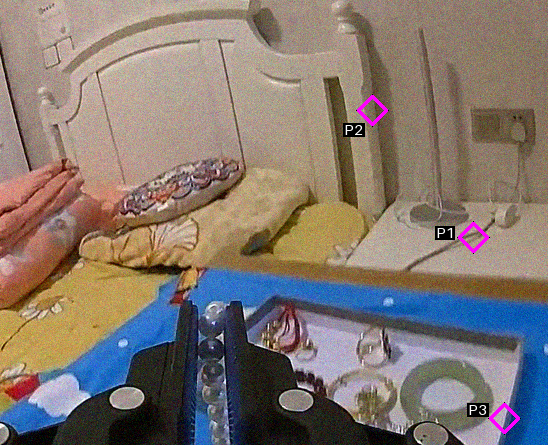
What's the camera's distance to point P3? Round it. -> 11 inches
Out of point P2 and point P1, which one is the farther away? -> Point P2
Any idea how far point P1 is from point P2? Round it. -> 17 inches
